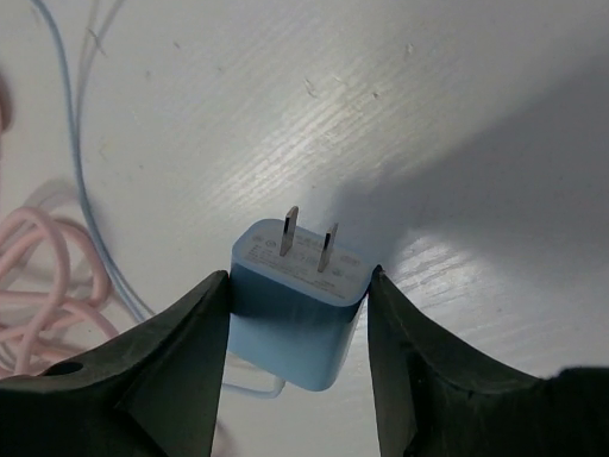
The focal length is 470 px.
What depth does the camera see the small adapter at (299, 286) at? 13.6 centimeters or so.
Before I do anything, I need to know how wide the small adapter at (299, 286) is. Maybe 3.9 centimeters.
